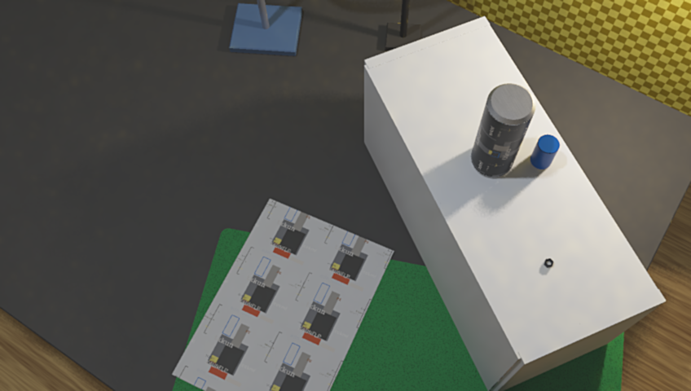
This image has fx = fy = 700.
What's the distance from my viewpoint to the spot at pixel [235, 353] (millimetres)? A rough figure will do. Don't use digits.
nine hundred ninety-six millimetres
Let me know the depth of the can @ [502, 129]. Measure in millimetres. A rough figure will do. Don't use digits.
seven hundred sixty-five millimetres
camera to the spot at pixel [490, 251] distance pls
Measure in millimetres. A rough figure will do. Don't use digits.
eight hundred thirty-one millimetres
